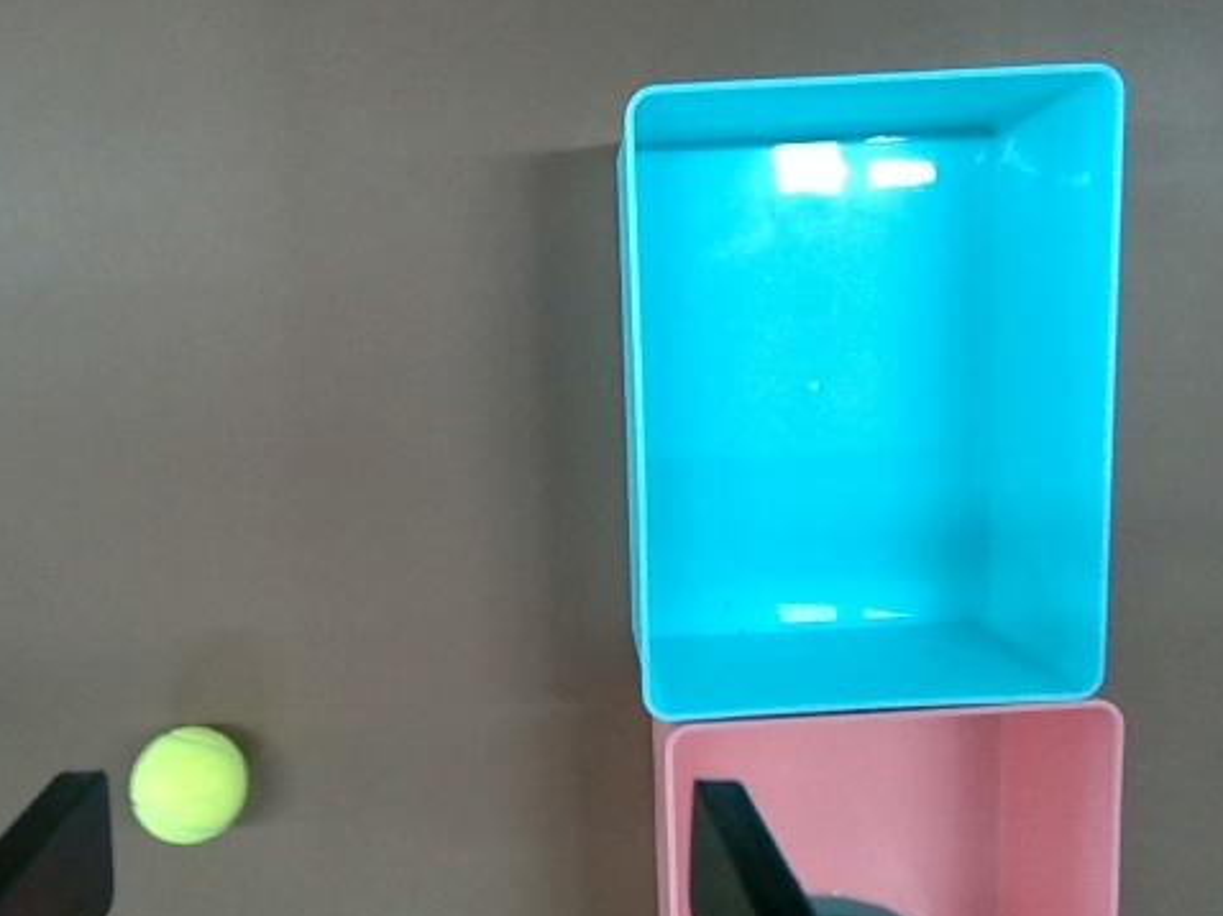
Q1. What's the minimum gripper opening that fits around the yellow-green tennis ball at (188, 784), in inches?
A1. Roughly 2.6 in

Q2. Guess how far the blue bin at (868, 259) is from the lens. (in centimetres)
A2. Roughly 58.0 cm

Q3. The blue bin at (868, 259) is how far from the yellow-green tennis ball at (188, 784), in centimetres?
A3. Roughly 49.9 cm

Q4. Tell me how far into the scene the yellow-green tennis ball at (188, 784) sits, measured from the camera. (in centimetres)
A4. Roughly 56.5 cm

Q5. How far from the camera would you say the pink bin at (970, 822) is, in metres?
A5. Roughly 0.612 m

